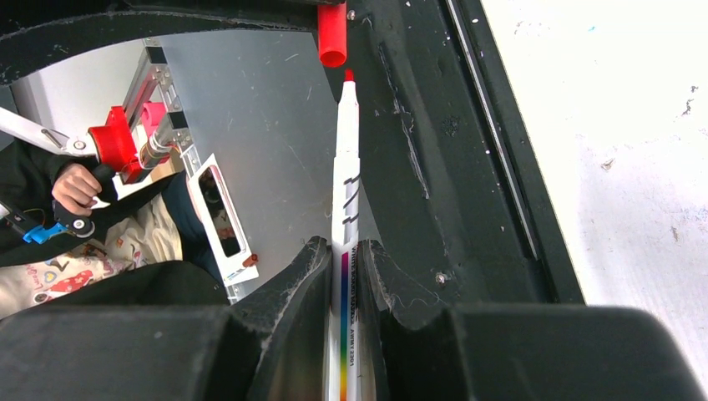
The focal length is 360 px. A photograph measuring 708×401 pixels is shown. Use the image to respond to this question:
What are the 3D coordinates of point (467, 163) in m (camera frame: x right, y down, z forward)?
(0.089, -0.028, 0.276)

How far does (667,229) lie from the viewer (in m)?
0.20

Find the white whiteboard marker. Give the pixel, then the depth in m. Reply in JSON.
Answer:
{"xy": [344, 226], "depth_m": 0.134}

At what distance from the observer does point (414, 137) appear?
30.4 cm

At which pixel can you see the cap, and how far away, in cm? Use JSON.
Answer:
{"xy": [331, 34], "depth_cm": 13.9}

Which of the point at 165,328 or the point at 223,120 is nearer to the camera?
the point at 165,328

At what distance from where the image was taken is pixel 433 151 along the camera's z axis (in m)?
0.29

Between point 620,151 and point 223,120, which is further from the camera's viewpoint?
point 223,120

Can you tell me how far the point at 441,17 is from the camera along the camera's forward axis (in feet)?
0.86

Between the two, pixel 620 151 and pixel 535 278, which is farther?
pixel 535 278

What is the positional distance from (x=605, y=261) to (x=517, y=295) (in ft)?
0.22

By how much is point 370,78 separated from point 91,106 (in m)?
2.27

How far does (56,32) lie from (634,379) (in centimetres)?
15.4

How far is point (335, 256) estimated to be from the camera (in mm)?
133

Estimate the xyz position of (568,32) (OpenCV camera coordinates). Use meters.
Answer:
(0.127, -0.098, 0.209)

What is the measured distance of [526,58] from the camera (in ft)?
0.75

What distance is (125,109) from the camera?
82.5 cm

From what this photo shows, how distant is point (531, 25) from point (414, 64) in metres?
0.09

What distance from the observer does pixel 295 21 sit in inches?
5.71
